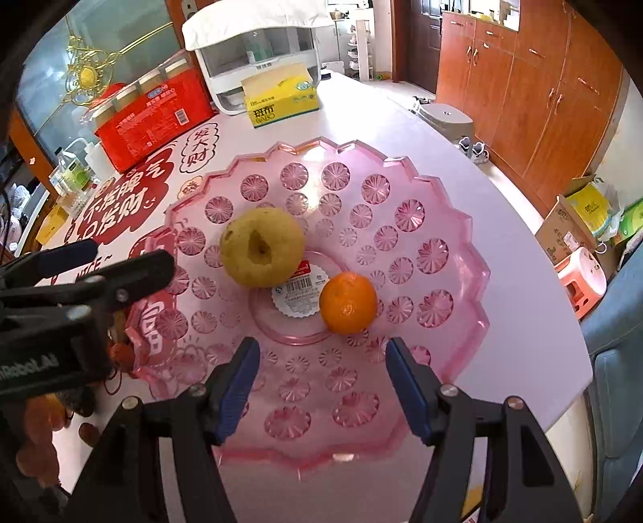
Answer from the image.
Moving the pink scalloped plastic fruit plate at x=322, y=396 horizontally to reach the red box at x=177, y=106: right or left?
Answer: left
So to get the pink scalloped plastic fruit plate at x=322, y=396 to the yellow tissue box at x=280, y=93, are we moving it closer to the camera or farther from the camera?
Answer: farther
Getting the yellow tissue box at x=280, y=93 to the red box at x=177, y=106 means moving it which way on screen, right or left?
Answer: left
Is the 0.12 m finger gap wide enough to fit the yellow pear? Write 1 for yes and 0 for no.
Answer: 1
If the robot picked up the yellow pear and carried it to the yellow tissue box at x=280, y=93, would that object end up farther from the camera or closer to it than where it started?
Answer: farther
The pink scalloped plastic fruit plate at x=322, y=396 is the goal; which way does the red box at x=177, y=106 move relative to the camera: farther or closer?
Answer: closer
In image coordinates, must the yellow pear move up or down to reach the pink scalloped plastic fruit plate at x=322, y=396?
Answer: down
